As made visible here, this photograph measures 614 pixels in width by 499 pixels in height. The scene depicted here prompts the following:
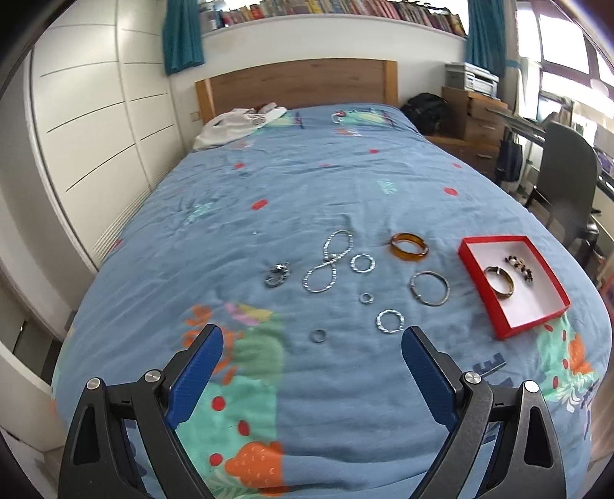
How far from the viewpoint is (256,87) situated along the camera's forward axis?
4.541ft

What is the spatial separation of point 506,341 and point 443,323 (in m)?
0.123

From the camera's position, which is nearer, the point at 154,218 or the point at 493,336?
the point at 493,336

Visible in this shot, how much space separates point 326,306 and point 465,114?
6.169ft

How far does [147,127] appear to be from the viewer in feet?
3.628

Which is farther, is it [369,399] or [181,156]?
[181,156]

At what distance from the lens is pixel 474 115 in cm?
118.8

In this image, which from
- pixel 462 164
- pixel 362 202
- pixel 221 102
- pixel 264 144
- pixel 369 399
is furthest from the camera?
pixel 221 102

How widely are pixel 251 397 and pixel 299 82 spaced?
73.75 inches

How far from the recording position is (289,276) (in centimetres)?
40.2

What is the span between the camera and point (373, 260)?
0.409 metres

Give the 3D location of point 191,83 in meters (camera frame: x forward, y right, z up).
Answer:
(1.304, -0.963, 1.424)

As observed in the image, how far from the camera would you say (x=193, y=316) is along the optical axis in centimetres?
35.5

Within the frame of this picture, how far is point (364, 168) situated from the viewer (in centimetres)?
72.6

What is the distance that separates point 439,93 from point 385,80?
21.29 inches

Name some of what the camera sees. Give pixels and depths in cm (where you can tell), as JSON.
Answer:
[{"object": "amber bangle", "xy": [409, 247]}, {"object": "dark bead bracelet", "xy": [519, 266]}, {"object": "silver chain", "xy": [327, 264]}, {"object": "silver bangle", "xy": [429, 288]}, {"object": "brown bangle", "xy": [499, 281]}, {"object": "red box", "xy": [480, 283], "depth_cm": 32.7}]

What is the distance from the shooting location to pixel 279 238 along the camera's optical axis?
0.478 meters

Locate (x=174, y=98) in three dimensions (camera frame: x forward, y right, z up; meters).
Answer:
(1.361, -1.138, 1.355)
